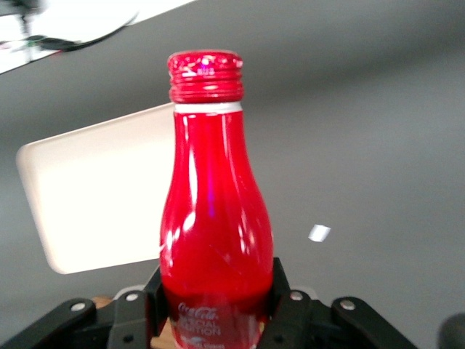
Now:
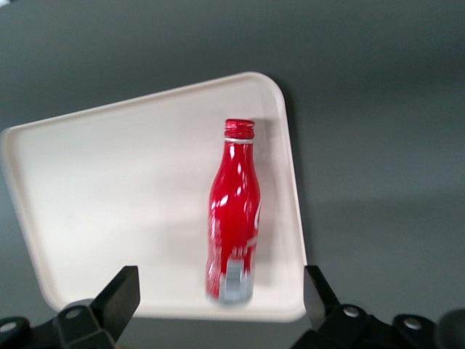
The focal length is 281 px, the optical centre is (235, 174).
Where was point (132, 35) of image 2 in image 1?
[110, 79]
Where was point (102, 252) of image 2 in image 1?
[93, 224]
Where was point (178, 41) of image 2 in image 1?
[139, 82]
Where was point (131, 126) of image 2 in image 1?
[111, 136]
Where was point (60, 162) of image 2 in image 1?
[61, 164]
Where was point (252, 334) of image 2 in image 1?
hidden
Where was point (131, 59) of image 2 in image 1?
[109, 94]
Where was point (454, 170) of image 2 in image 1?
[300, 147]
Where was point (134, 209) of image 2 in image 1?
[115, 191]
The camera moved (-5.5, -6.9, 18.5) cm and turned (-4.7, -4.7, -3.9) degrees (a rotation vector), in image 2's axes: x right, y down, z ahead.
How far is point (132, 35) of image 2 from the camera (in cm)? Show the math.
Same point in image 1: (110, 79)
Lens distortion: small
With the camera's turn undone = (110, 79) rotated by (4.7, 4.7, 3.9) degrees = (141, 48)
Shift in y = 48 - 35 = 13 px
Pixels from centre = 48 - 174 = -126 px
Depth = (focal length × move down - pixels from centre × move ahead) / shift = (281 × (-6.9) - (-126) × 18.5) / 13 = (-1938.9 - (-2331)) / 13 = 392.1 / 13 = 30.2 cm
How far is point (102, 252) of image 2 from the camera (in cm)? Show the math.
Same point in image 1: (93, 224)
Lens distortion: small
With the camera's turn undone = (93, 224) rotated by (4.7, 4.7, 3.9) degrees = (120, 191)
Shift in y = 191 - 252 = -61 px
Pixels from centre = 191 - 174 = 17 px
Depth = (focal length × move down - pixels from centre × move ahead) / shift = (281 × (-6.9) - 17 × 18.5) / (-61) = (-1938.9 - 314.5) / (-61) = -2253.4 / (-61) = 36.9 cm
